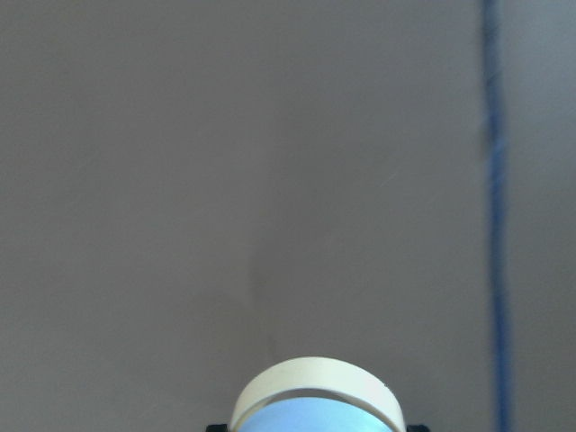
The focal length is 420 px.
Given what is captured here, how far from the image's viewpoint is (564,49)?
22.8 centimetres

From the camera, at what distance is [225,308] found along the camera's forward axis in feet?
0.64

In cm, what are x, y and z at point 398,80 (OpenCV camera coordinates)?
(5.4, -6.8, 20.6)

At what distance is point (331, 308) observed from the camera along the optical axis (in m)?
0.21

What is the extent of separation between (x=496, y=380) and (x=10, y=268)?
0.25 meters

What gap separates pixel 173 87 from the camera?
0.596 feet

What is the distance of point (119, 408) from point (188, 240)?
0.08 meters

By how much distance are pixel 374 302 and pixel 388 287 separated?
0.034 feet

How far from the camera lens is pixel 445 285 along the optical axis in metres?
0.22

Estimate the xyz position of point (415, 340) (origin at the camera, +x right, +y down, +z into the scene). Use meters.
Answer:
(0.067, 0.065, 0.222)

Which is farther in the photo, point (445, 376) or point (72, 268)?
point (445, 376)

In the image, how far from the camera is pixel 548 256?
0.24 metres

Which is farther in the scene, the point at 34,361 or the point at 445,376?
the point at 445,376

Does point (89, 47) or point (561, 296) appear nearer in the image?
point (89, 47)

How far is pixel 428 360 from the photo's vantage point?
224 mm

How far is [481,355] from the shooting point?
23.2 cm

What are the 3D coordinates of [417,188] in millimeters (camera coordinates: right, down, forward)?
(66, -15, 214)

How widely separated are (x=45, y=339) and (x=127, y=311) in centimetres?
3.5

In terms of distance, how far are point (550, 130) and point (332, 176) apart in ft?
0.42

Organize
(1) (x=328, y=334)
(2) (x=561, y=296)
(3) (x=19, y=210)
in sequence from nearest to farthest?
(3) (x=19, y=210) → (1) (x=328, y=334) → (2) (x=561, y=296)

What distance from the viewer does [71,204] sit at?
0.18 m

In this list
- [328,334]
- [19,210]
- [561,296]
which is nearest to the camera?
[19,210]

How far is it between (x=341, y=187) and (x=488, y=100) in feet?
0.30
